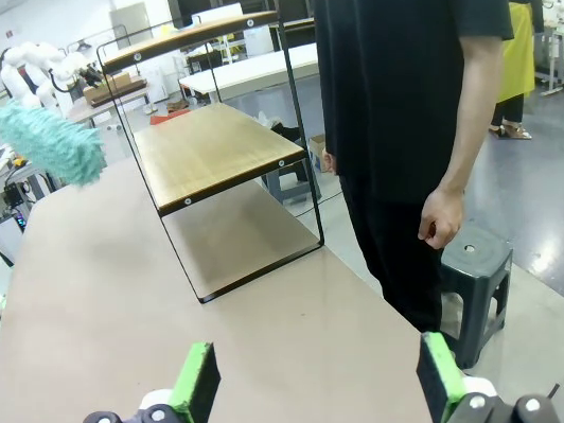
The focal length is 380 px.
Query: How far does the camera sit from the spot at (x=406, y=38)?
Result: 53.6cm.
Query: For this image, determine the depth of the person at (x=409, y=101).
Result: 59.1cm.
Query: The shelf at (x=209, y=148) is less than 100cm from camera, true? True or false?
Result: True.
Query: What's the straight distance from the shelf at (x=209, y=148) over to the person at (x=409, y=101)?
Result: 33.2cm.
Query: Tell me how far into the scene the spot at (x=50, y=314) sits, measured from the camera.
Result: 56.9cm.
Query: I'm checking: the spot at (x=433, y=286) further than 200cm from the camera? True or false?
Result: False.
